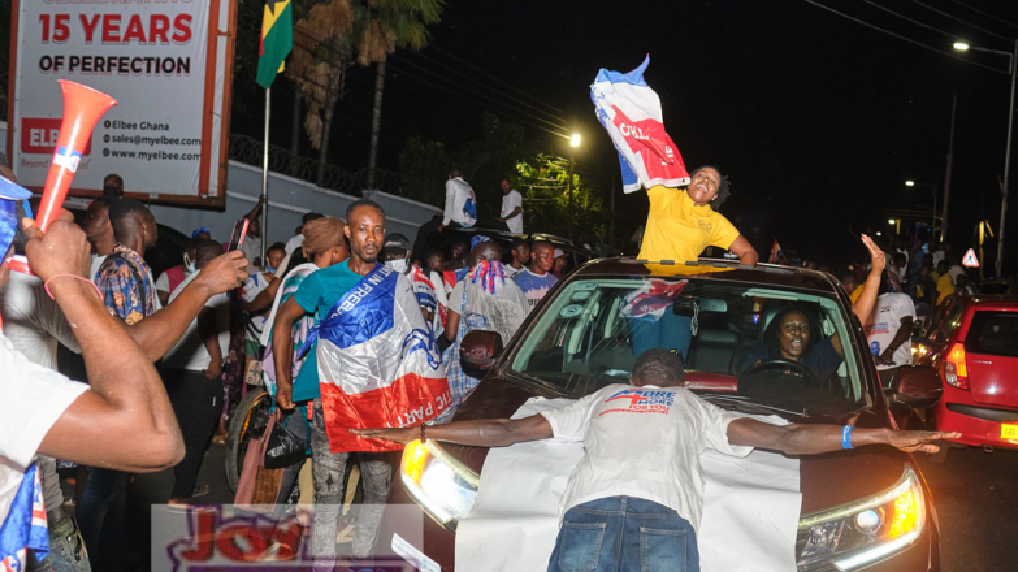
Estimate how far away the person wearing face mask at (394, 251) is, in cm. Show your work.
Edge pixels: (397, 232), (397, 272)
Physical span ≈ 23.5 cm
Span in pixels = 272 − 232 = 40 px
Focal length ≈ 930 px
Distance = focal length × physical span ÷ span in pixels = 930 × 23.5 ÷ 40 = 546.4 cm
